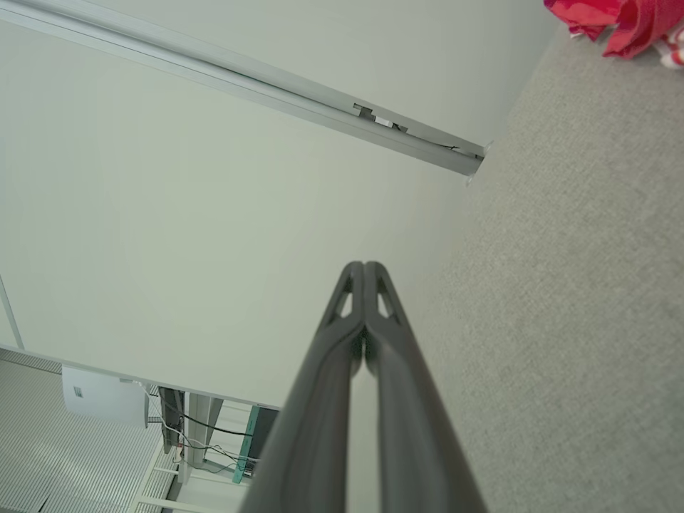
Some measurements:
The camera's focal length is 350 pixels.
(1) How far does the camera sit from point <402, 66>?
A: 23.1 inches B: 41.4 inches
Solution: A
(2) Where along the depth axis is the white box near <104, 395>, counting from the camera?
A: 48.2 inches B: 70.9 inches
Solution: A
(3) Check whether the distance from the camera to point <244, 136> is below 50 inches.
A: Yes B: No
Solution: A
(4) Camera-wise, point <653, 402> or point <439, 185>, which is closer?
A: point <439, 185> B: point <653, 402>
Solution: B
